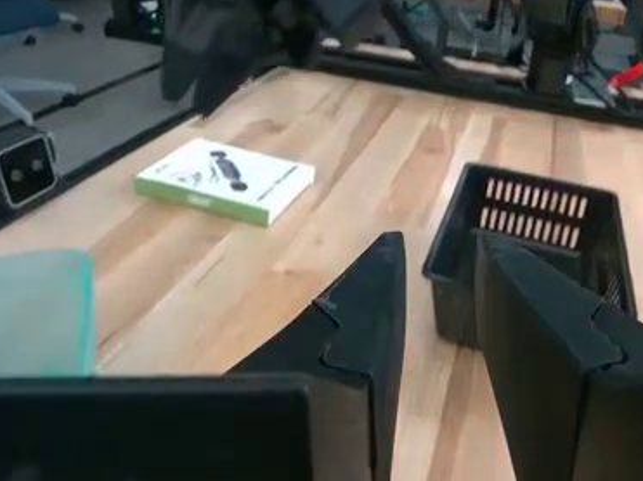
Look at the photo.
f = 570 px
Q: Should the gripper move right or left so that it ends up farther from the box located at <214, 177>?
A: Right
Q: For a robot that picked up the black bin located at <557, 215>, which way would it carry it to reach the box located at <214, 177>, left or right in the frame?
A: Left
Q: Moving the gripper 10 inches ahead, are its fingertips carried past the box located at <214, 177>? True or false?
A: False
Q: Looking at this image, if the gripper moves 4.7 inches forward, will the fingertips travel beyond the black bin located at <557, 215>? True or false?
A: False
